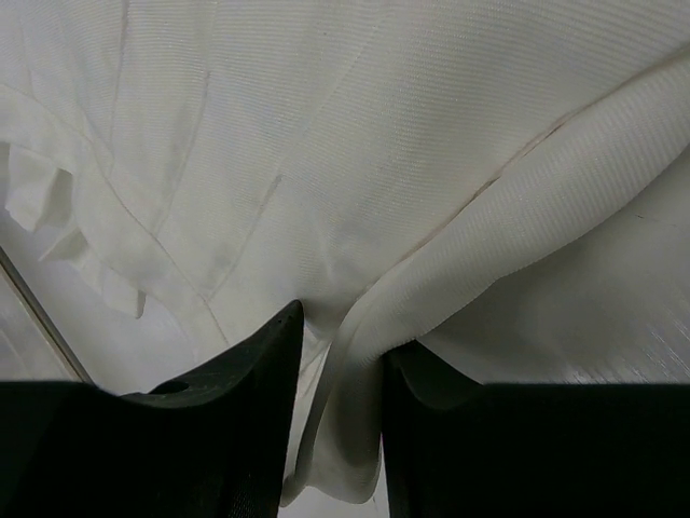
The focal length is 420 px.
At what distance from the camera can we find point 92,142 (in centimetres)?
20.8

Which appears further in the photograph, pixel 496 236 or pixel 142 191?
pixel 142 191

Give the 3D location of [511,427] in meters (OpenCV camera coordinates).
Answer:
(0.012, 0.013, 0.032)

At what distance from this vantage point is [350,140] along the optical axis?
0.361ft

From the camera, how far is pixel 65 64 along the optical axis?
19.2 centimetres

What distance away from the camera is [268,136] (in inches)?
5.22

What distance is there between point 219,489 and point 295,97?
9.9 centimetres

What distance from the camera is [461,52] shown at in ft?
0.282

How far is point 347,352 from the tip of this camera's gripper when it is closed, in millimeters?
37

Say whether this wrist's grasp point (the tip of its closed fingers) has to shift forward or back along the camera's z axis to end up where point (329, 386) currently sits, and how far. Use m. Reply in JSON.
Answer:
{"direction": "back", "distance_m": 0.031}

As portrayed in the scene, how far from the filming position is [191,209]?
0.175 m

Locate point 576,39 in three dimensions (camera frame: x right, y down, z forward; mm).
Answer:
(40, -39, 75)

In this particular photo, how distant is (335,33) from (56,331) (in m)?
0.395

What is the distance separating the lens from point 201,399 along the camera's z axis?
63 millimetres

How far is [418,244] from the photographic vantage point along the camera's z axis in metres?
0.108

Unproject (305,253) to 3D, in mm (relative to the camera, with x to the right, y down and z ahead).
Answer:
(-16, -1, 136)

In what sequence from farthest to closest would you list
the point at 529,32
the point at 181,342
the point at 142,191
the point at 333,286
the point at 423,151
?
1. the point at 181,342
2. the point at 142,191
3. the point at 333,286
4. the point at 423,151
5. the point at 529,32

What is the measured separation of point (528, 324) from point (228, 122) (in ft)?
0.375

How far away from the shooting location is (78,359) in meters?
0.370

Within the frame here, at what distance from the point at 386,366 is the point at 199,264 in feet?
0.413

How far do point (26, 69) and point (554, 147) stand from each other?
25.6 centimetres

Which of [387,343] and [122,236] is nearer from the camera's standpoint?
[387,343]

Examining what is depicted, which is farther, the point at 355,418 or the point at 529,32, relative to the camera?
the point at 355,418

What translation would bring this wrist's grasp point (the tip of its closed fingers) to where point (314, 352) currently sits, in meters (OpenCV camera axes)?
(-0.009, 0.016, 0.004)

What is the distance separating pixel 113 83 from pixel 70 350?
294 mm

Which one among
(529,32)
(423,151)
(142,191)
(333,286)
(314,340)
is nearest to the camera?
(529,32)

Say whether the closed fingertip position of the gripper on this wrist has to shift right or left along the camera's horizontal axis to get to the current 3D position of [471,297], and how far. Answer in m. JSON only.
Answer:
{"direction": "right", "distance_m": 0.033}
